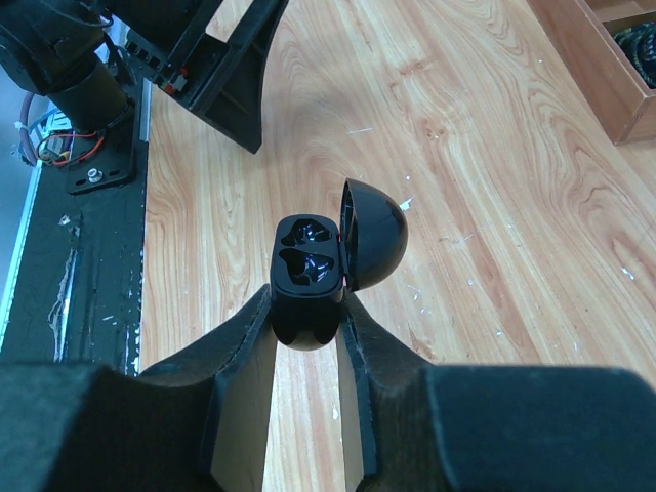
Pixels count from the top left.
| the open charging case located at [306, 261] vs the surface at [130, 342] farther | surface at [130, 342] |
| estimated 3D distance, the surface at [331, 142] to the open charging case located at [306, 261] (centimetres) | 27.2 |
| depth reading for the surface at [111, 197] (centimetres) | 38.2 |
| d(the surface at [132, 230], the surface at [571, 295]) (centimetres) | 35.6 |
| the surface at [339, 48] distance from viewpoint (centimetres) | 43.6 |
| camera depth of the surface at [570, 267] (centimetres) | 27.6 |
